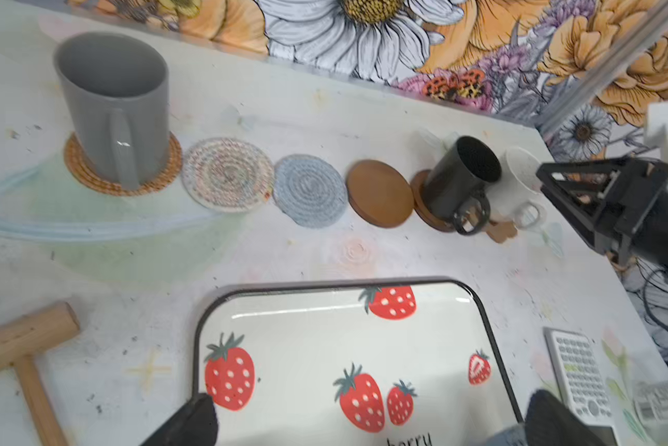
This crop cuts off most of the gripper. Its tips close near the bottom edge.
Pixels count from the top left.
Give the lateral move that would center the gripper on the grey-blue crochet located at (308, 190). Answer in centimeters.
8 cm left
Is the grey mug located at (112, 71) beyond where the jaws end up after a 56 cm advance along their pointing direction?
Nope
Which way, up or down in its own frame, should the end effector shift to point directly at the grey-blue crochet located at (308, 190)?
Down
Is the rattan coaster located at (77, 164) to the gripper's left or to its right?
Left
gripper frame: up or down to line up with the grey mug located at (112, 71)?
Up
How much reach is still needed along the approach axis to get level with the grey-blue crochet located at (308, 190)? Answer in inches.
About 15 in
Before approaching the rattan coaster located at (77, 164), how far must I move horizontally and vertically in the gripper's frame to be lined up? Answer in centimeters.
30 cm left, then 3 cm down
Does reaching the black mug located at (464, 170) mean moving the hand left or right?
Right
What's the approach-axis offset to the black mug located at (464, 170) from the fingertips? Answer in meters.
About 0.38 m
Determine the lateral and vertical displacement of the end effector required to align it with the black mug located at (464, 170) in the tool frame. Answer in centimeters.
13 cm right, then 7 cm down
